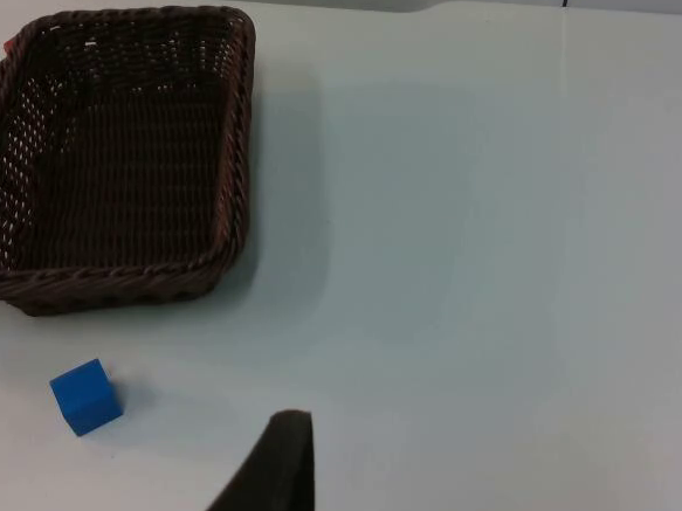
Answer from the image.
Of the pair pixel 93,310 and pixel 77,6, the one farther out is pixel 77,6.
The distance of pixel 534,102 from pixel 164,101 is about 32 cm.
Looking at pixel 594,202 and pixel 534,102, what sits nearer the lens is pixel 594,202.
